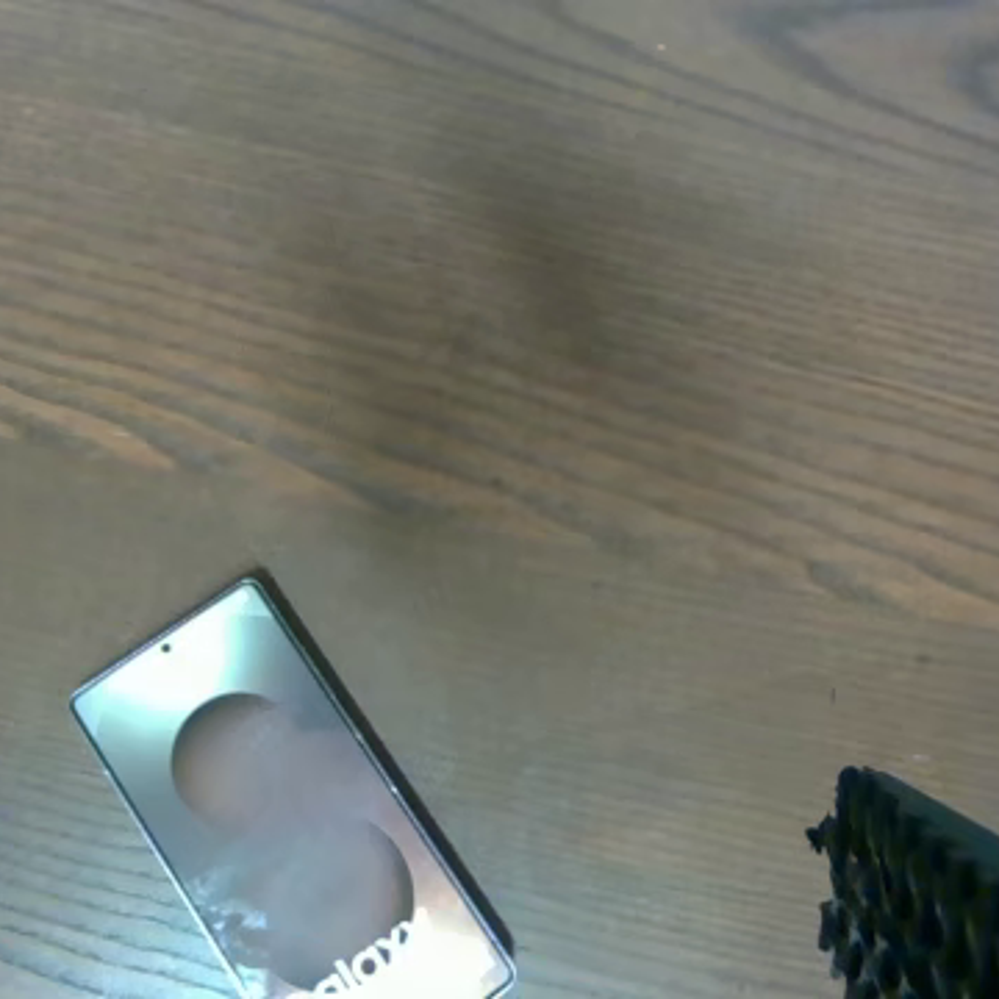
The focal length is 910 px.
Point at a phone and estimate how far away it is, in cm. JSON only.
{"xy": [331, 892], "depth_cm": 30.1}
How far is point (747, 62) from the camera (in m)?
0.39
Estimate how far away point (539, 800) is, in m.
0.32
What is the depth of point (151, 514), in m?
0.33
